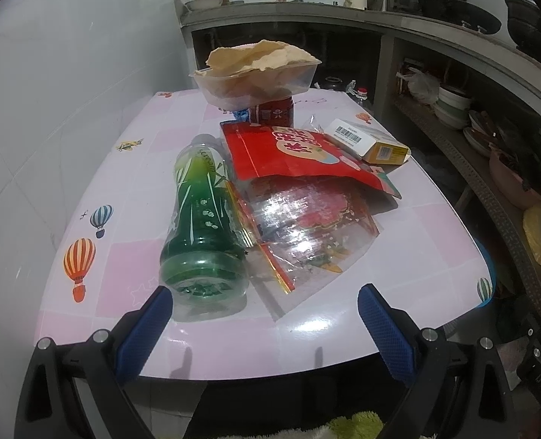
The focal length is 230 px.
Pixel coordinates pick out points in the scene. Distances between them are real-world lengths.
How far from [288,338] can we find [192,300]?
0.324 ft

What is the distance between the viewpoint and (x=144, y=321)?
7.6 cm

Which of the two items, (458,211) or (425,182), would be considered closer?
(425,182)

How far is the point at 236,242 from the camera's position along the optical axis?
0.657ft

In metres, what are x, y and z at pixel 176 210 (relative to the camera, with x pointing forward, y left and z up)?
(0.211, 0.090, 0.009)

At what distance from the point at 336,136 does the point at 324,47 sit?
4.362 ft

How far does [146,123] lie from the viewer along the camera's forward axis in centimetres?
46.7

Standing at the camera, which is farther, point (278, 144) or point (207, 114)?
point (207, 114)

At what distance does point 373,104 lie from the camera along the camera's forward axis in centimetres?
109.1

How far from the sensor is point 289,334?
198 mm

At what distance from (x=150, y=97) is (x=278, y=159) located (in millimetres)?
653

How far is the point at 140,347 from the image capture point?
6.9cm

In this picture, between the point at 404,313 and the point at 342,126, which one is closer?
the point at 404,313

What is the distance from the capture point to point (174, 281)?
6.57 inches

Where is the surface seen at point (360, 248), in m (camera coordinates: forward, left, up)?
(0.252, -0.104, -0.033)

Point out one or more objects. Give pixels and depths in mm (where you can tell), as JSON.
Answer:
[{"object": "red can", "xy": [272, 112], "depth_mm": 316}, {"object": "clear bag", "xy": [303, 225]}, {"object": "table", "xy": [416, 241], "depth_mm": 255}, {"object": "bottle", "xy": [199, 225], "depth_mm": 191}, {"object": "red bag", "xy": [295, 154], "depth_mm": 240}, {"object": "clear tub", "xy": [257, 78]}]

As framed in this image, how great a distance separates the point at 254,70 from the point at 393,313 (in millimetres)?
265

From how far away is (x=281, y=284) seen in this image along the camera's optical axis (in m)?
0.188
